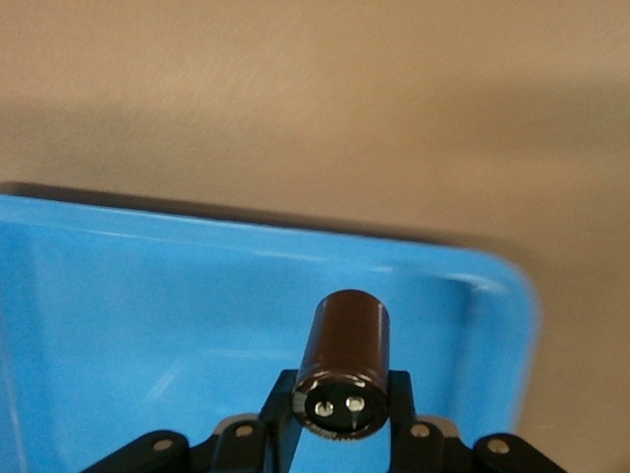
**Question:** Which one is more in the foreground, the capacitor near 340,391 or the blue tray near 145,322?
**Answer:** The capacitor

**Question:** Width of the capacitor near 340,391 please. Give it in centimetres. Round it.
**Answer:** 3cm

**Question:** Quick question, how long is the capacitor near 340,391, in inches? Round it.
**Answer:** 2in

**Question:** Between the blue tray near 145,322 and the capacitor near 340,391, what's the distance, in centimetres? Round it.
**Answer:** 18cm

